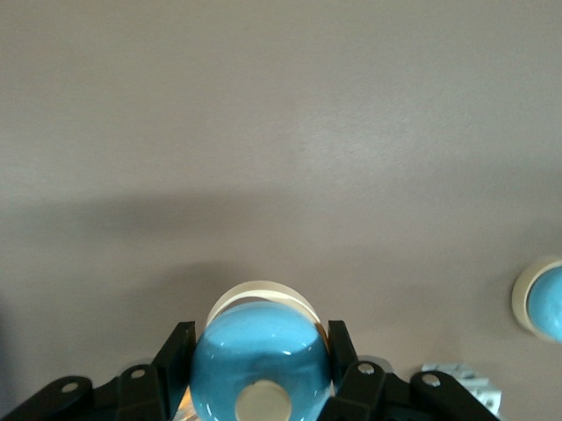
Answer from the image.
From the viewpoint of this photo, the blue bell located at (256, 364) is 12.0 centimeters away.
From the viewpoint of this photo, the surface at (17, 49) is 22.8 centimeters away.
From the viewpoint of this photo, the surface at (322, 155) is 25.1 centimeters away.
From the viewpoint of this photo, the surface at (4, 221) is 23.8 centimeters away.
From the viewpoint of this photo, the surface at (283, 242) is 25.5 centimeters away.
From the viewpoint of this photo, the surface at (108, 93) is 23.5 centimeters away.
